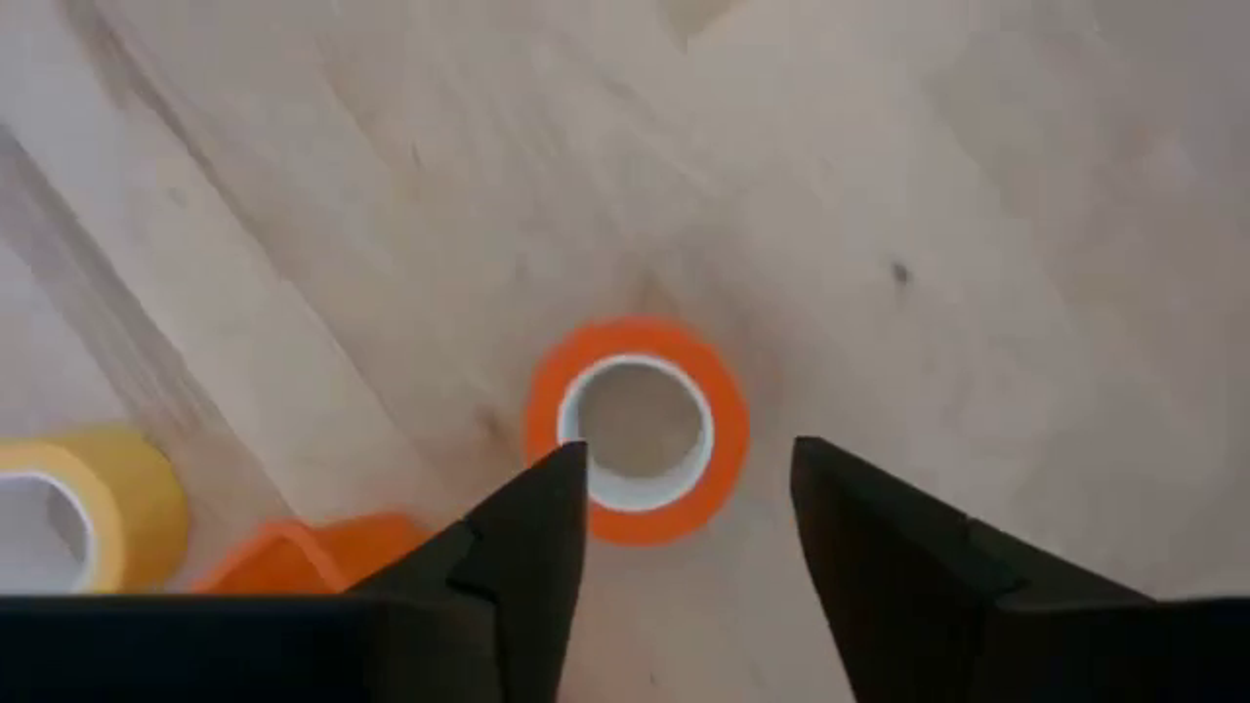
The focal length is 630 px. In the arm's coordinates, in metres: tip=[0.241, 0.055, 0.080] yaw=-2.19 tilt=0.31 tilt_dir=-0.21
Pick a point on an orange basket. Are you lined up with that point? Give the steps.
Orange basket: at (362, 549)
Spot straight below the gripper: (696, 406)
Error right in the image ~ -0.086 m
Error up in the image ~ -0.037 m
Image right, in the arm's axes = (cos(yaw), sin(yaw)) = (cos(-2.19), sin(-2.19)) = (-0.580, -0.814)
Image up, in the arm's axes = (-sin(yaw), cos(yaw)) = (0.814, -0.580)
Move = error right * image right + error up * image up = -0.086 * (-0.580, -0.814) + (-0.037) * (0.814, -0.580) = (0.020, 0.091) m
Goal = tip + move = (0.241, 0.055) + (0.020, 0.091) = (0.261, 0.146) m
Length of the move = sqrt(0.020**2 + 0.091**2) = 0.093 m
Lined up (within 0.02 m)? 0.093 >= 0.02, so no
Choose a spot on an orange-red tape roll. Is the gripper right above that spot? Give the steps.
Orange-red tape roll: at (645, 508)
Spot straight below the gripper: (696, 406)
Error right in the image ~ -0.014 m
Error up in the image ~ -0.029 m
Image right, in the arm's axes = (cos(yaw), sin(yaw)) = (cos(-2.19), sin(-2.19)) = (-0.580, -0.814)
Image up, in the arm's axes = (-sin(yaw), cos(yaw)) = (0.814, -0.580)
Move = error right * image right + error up * image up = -0.014 * (-0.580, -0.814) + (-0.029) * (0.814, -0.580) = (-0.015, 0.028) m
Goal = tip + move = (0.241, 0.055) + (-0.015, 0.028) = (0.226, 0.083) m
Length of the move = sqrt((-0.015)**2 + 0.028**2) = 0.032 m
Lined up (within 0.02 m)? 0.032 >= 0.02, so no
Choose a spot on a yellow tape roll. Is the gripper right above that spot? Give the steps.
Yellow tape roll: at (98, 465)
Spot straight below the gripper: (696, 406)
Error right in the image ~ -0.181 m
Error up in the image ~ -0.021 m
Image right, in the arm's axes = (cos(yaw), sin(yaw)) = (cos(-2.19), sin(-2.19)) = (-0.580, -0.814)
Image up, in the arm's axes = (-sin(yaw), cos(yaw)) = (0.814, -0.580)
Move = error right * image right + error up * image up = -0.181 * (-0.580, -0.814) + (-0.021) * (0.814, -0.580) = (0.088, 0.160) m
Goal = tip + move = (0.241, 0.055) + (0.088, 0.160) = (0.329, 0.215) m
Length of the move = sqrt(0.088**2 + 0.160**2) = 0.183 m
Lined up (within 0.02 m)? 0.183 >= 0.02, so no
